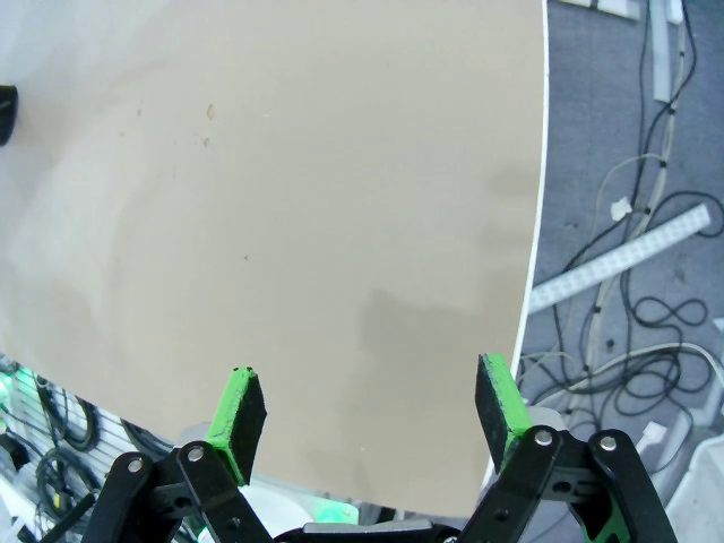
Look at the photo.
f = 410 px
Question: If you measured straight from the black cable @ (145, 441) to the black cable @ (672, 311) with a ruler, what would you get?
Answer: 134.0cm

